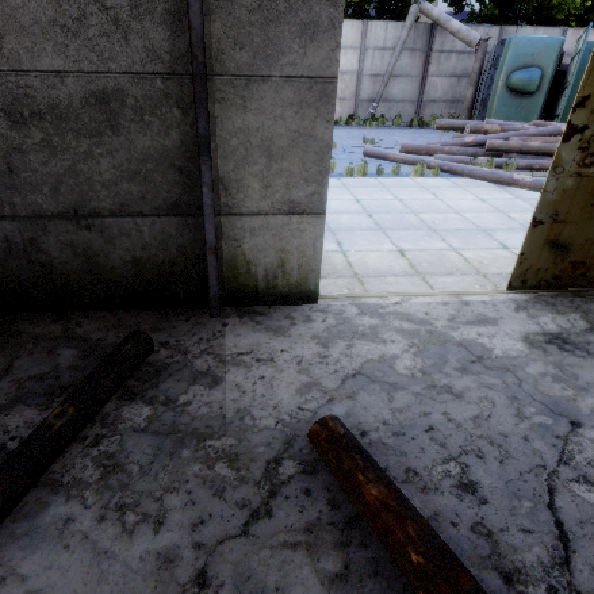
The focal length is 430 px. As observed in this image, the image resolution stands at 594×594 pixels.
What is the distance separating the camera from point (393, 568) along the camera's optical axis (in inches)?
104

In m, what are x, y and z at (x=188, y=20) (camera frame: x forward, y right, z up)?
(3.94, -0.93, 2.29)

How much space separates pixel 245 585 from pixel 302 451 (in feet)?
3.86

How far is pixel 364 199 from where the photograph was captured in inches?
410

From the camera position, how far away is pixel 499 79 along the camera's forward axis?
57.4ft

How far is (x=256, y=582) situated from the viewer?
2513 mm

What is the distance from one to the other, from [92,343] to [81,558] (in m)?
2.58

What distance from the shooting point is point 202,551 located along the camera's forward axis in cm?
267

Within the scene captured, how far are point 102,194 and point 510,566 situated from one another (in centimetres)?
493

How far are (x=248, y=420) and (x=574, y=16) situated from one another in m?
26.5

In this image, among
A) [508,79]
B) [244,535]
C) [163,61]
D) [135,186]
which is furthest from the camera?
[508,79]

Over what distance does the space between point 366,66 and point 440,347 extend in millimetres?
18402

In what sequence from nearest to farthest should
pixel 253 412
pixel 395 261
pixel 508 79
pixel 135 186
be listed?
pixel 253 412, pixel 135 186, pixel 395 261, pixel 508 79

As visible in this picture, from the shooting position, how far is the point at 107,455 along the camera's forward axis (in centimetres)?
333

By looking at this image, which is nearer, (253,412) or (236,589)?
(236,589)

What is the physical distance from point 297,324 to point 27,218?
319 centimetres

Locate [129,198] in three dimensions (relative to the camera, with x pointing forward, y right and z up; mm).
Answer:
(4761, -1819, 1031)

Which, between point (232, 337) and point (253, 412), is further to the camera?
point (232, 337)

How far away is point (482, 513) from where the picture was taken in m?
3.06

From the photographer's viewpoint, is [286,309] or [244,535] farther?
[286,309]

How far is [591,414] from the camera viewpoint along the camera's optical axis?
13.4 feet

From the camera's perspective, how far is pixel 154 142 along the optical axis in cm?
456

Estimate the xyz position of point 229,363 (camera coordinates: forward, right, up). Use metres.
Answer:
(4.50, -0.72, -0.72)
